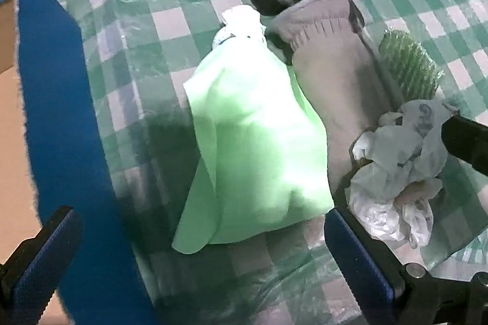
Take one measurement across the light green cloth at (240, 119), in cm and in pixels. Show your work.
True size ~ 14.2 cm
Opposite edges: (231, 38), (254, 235)
Size in pixels = sqrt((254 - 231)**2 + (235 - 38)**2) = 198 px
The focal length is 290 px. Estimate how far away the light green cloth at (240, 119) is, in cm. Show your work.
Depth = focal length * true size / size in pixels = 290 * 14.2 / 198 = 20.8 cm
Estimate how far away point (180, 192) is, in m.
0.217
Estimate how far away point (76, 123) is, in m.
0.199
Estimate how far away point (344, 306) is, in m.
0.172
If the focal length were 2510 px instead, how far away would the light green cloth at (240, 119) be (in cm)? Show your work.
Depth = focal length * true size / size in pixels = 2510 * 14.2 / 198 = 180.0 cm
